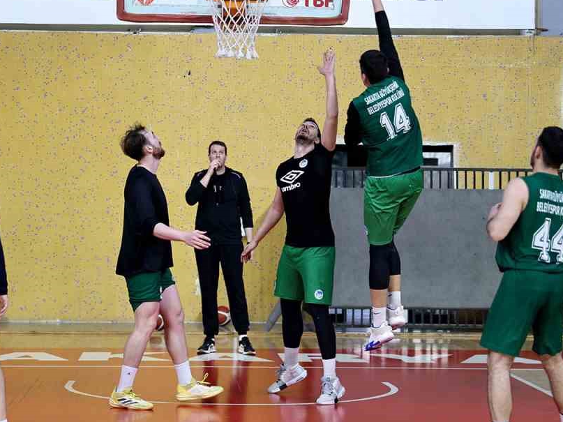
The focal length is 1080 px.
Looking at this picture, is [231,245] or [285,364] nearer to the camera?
[285,364]

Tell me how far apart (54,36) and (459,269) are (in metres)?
6.42

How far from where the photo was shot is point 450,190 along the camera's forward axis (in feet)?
46.4

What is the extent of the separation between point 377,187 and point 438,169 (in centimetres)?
666

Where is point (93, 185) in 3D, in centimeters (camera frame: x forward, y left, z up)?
(1498, 264, 36)

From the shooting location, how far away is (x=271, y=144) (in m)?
15.1

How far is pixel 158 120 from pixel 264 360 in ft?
16.2

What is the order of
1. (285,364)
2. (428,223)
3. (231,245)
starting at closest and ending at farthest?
1. (285,364)
2. (231,245)
3. (428,223)

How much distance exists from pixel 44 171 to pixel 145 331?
7431 millimetres

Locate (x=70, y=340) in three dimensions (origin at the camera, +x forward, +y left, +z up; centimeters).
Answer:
(1292, 254, -156)

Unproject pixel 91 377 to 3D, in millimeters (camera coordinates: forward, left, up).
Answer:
(9877, 1746, -1534)

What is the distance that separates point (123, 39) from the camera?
591 inches

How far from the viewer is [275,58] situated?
15.2 m

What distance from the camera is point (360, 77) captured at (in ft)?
50.2

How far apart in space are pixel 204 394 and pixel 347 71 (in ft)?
25.0

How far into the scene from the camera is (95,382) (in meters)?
9.59

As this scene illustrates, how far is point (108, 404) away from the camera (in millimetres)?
8475

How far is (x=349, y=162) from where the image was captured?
15.6 m

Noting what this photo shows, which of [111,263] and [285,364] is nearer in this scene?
[285,364]

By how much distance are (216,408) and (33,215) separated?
7.31 metres

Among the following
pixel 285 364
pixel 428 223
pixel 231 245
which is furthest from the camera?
pixel 428 223

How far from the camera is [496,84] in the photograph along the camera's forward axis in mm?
15505
